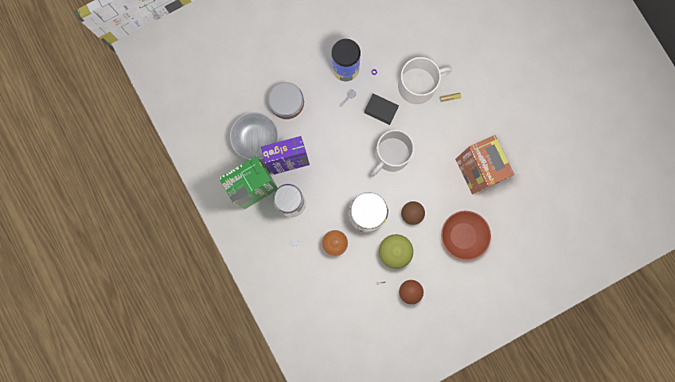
### From the camera, how far is the box at (x=285, y=155)? Measure in m. Number only.
1.30

### From the camera's viewpoint, is the can at (x=286, y=100) closer in than the spot at pixel (x=183, y=294)? Return a boolean.
True

### Give me the difference in range between the spot at pixel (x=177, y=290) and the spot at pixel (x=458, y=162), the first being farther. Measure in m. Number only.
0.86

